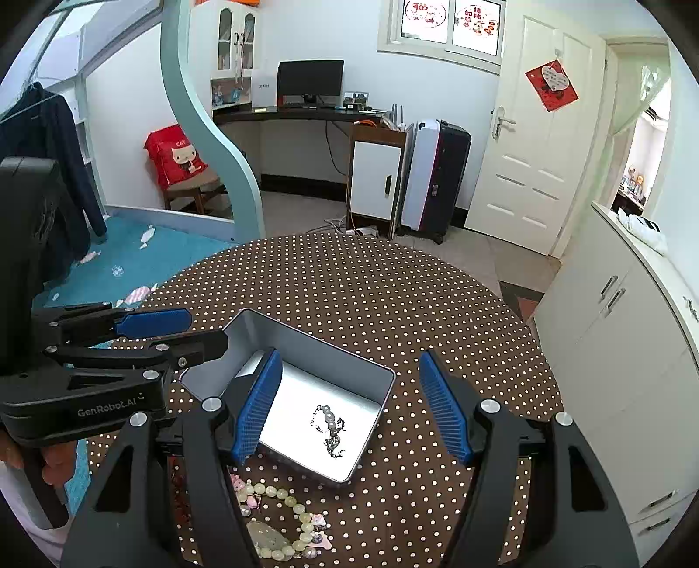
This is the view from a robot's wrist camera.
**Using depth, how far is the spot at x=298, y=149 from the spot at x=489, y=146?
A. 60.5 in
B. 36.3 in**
A. 60.5 in

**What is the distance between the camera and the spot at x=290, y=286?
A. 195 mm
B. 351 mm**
B. 351 mm

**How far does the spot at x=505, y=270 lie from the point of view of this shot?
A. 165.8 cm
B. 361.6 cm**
A. 165.8 cm

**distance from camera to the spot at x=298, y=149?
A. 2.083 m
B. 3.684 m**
A. 2.083 m

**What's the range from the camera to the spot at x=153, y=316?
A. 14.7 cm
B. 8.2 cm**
A. 14.7 cm

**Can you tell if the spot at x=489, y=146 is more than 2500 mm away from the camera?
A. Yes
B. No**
B. No

